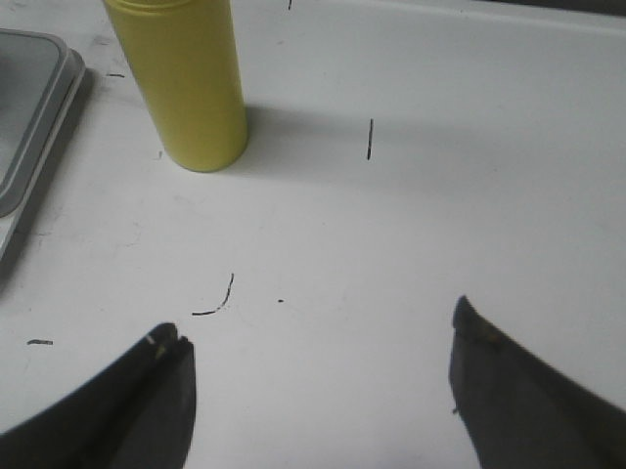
Which half of the frame is the worse place to drop a tool that must not touch the bottle seen at (177, 43), left or right?
Options: right | left
Answer: left
Which direction, right or left, would the bottle seen at (177, 43) travel in this view if relocated farther from the gripper on the same side?
Options: right | left
Answer: left
Rotating the image by a half turn, which half holds the scale seen at (42, 72), right or left?
Options: left | right
Answer: right
